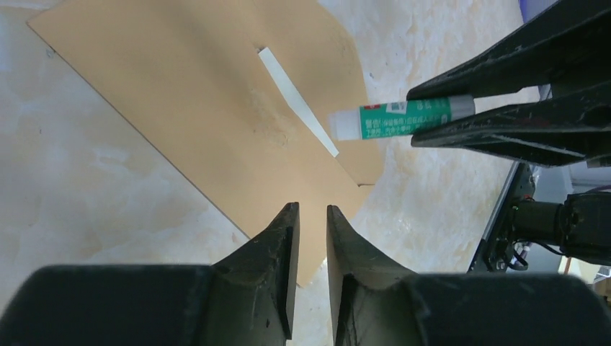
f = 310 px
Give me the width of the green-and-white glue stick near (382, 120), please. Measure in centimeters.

1.8cm

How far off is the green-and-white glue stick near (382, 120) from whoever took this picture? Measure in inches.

6.7in

